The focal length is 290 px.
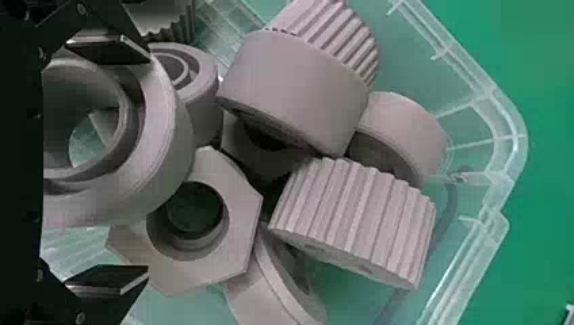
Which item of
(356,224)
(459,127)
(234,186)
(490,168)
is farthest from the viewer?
(459,127)

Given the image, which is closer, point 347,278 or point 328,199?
point 328,199

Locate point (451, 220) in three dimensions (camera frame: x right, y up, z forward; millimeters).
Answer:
(123, -41, 219)

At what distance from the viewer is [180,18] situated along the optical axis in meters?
0.245

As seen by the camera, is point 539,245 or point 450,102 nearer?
point 450,102

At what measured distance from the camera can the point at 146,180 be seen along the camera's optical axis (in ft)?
0.468

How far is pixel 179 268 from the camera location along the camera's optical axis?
0.184 m

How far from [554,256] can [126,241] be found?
0.519m

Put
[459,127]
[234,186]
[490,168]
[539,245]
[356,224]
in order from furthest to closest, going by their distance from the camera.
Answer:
[539,245] > [459,127] > [490,168] > [234,186] > [356,224]

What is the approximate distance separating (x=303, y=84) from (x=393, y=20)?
0.106 metres

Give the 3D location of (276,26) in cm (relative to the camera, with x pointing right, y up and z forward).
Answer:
(-0.9, 10.6, 22.3)

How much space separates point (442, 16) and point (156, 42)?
0.363 m

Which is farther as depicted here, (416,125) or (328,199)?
(416,125)

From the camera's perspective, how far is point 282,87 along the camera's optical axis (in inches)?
6.53

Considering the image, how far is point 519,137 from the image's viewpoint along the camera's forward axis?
219 mm

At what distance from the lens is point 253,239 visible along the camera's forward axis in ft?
0.648

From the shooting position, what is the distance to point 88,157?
0.263 meters

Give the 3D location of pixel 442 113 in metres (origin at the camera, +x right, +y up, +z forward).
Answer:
(0.134, 0.046, 0.254)

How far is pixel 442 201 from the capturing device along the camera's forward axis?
0.244 meters

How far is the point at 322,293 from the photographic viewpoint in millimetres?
271

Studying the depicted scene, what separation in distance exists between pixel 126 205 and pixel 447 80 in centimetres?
23.8

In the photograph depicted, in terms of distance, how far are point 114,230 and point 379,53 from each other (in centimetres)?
23.6

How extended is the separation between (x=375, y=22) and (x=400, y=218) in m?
0.154
